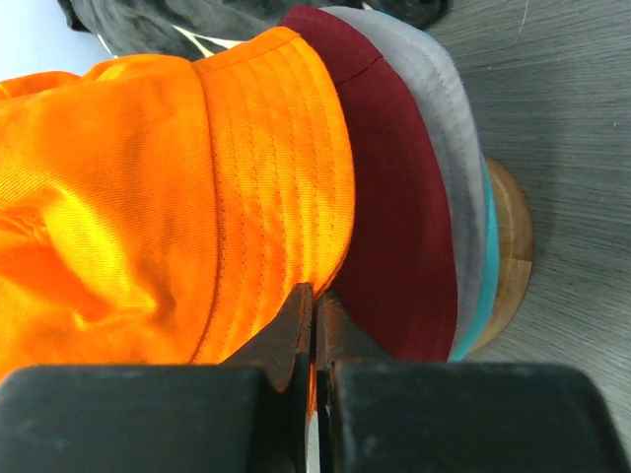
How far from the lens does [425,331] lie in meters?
0.154

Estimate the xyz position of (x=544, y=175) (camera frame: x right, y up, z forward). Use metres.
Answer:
(0.139, 0.037, 0.256)

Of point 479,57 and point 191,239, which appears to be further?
point 479,57

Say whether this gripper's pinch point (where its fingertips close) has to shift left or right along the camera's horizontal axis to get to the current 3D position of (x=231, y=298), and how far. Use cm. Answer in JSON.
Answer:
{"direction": "left", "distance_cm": 2.7}

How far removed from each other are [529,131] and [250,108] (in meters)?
0.204

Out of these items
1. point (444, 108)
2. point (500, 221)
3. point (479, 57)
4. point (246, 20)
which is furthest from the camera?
point (246, 20)

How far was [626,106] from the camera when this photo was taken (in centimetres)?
22.1

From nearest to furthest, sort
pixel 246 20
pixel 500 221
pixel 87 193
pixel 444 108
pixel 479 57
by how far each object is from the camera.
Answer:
pixel 87 193, pixel 444 108, pixel 500 221, pixel 479 57, pixel 246 20

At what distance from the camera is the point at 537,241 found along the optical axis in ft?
0.831

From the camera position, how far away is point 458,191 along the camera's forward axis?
16.2 cm

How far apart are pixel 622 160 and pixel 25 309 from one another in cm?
27.3

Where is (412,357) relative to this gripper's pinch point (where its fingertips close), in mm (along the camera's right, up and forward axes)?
(36, -24, 5)

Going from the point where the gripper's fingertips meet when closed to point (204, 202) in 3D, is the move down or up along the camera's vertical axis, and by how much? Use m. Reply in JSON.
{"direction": "up", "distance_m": 0.031}

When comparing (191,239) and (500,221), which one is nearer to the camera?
(191,239)

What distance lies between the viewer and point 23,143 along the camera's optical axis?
131 millimetres

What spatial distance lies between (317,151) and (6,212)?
100mm

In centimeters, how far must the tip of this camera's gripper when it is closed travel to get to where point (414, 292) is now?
3.6

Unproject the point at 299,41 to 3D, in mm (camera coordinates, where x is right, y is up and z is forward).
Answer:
(-6, 69, 151)

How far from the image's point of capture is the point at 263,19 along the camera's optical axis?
0.380 m

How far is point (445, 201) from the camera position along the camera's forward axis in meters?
0.152

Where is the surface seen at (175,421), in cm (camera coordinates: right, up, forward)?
(-1.0, -1.4, 3.2)

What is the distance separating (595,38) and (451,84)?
0.489 feet

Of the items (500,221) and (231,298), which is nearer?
(231,298)

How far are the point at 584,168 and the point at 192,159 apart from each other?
21.4cm

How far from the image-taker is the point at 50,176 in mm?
128

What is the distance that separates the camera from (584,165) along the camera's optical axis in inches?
9.29

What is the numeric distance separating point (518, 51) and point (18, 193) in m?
0.297
